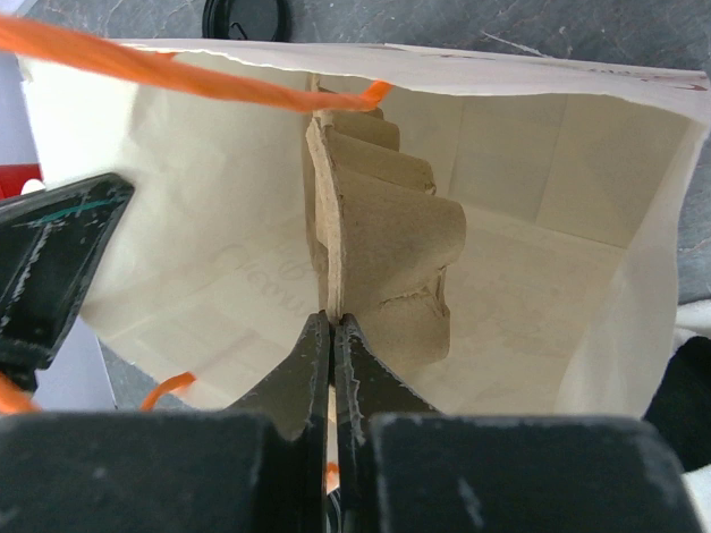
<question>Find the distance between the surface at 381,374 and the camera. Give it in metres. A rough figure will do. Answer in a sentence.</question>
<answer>The camera is separated from the surface at 381,374 by 0.09 metres.</answer>
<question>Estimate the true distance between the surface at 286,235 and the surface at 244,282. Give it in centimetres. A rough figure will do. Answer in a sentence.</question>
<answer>A straight line from the surface at 286,235 to the surface at 244,282 would be 5 centimetres long.</answer>
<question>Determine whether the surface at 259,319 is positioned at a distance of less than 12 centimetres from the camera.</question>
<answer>no</answer>
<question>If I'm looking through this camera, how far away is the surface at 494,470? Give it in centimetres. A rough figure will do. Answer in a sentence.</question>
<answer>Looking through the camera, the surface at 494,470 is about 3 centimetres away.</answer>
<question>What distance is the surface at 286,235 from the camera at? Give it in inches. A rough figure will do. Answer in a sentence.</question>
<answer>The surface at 286,235 is at a depth of 12 inches.</answer>
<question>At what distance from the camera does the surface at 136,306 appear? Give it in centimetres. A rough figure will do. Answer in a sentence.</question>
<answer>The range from the camera to the surface at 136,306 is 24 centimetres.</answer>
